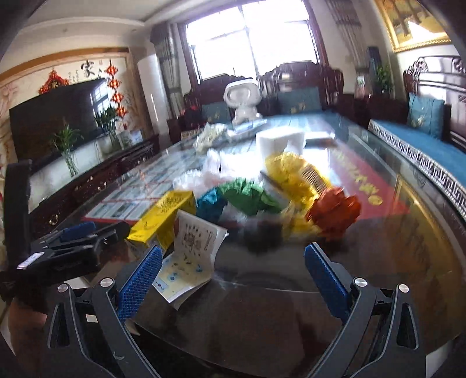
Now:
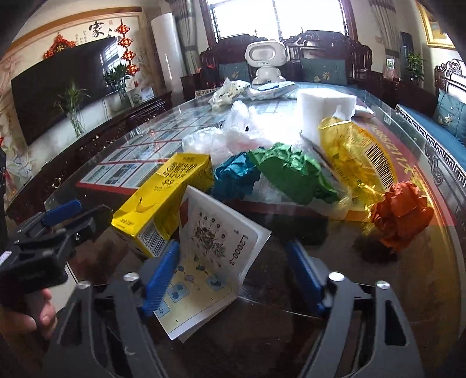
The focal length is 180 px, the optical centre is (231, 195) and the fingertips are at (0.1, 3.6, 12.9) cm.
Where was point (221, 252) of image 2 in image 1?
[199, 245]
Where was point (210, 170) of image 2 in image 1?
[193, 201]
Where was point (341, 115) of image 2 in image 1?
[292, 148]
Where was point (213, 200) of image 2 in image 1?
[194, 217]
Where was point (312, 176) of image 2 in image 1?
[256, 197]
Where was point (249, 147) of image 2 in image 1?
[219, 183]
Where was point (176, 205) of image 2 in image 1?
[171, 224]
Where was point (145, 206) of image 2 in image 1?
[150, 225]
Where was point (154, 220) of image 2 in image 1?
[157, 234]
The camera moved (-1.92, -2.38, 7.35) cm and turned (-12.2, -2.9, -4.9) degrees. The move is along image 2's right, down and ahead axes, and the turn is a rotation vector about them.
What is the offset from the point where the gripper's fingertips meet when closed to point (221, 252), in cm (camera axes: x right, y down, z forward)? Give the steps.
Match in image 1: (199, 245)
Lens distortion: small
Corrected for the turn = (199, 245) rotated by (12.2, 2.9, 4.9) degrees = (207, 203)
Disparity in y = 203 - 252 = -49 px
Pixels from centre = 203 - 195 = 8 px
Depth = (focal length * move down - pixels from centre * move ahead) / disparity = (180 * (-2.38) - 8 * 7.35) / (-49) = (-428.4 - 58.8) / (-49) = -487.2 / (-49) = 9.9 cm
Right of the camera ~ -0.6 cm
Down from the camera ~ 3.3 cm
From the fingertips = (right, down, depth) - fingertips = (-0.6, 3.3, 9.9) - (0.1, 3.6, 12.9) = (-0.7, -0.3, -3.0) cm
Between the fingers? maybe
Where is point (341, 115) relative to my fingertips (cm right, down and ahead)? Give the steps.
Match in image 1: (292, 148)
Lens distortion: too large to triangulate
Depth ~ 19.2 cm
Right of the camera ~ 14.8 cm
Down from the camera ~ -10.8 cm
From the fingertips = (right, down, depth) - fingertips = (14.8, -10.8, 19.2) - (0.1, 3.6, 12.9) = (14.7, -14.4, 6.3) cm
Between the fingers? no
